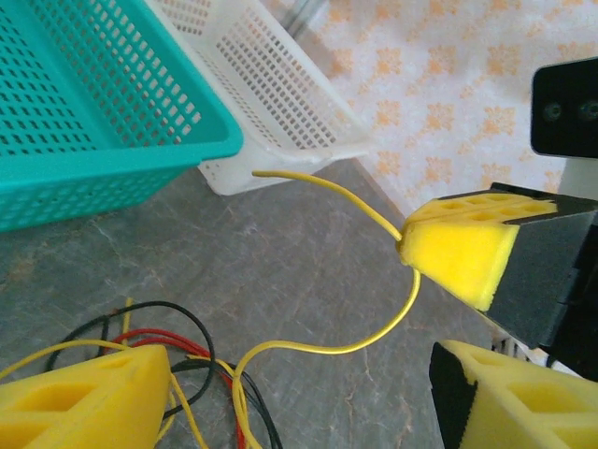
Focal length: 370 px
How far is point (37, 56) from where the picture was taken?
0.344 m.
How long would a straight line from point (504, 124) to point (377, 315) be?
0.402 m.
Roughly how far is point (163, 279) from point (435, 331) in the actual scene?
0.386 m.
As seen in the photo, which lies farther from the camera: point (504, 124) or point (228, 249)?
Point (504, 124).
